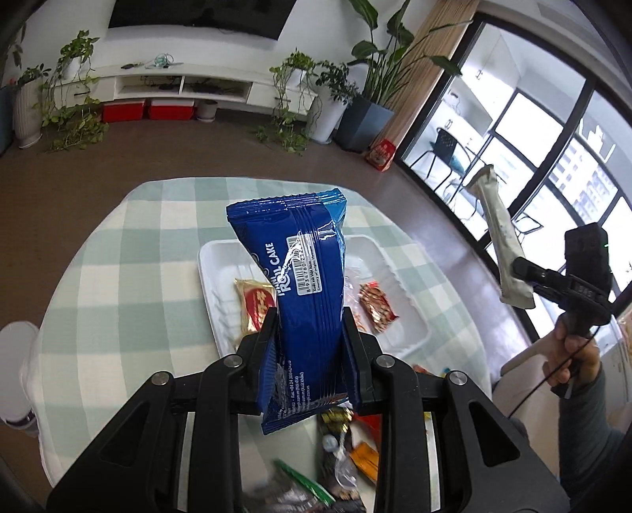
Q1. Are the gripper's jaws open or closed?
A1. Closed around a packet

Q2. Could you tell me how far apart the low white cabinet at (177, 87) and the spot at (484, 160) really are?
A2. 12.5 feet

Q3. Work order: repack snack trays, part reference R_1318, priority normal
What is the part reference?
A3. R_1318

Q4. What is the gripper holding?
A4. A blue snack packet

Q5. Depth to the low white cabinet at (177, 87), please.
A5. 4.2 feet

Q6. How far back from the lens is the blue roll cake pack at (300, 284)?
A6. 0.3 feet

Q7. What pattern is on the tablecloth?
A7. It has a pale green and white checked pattern.

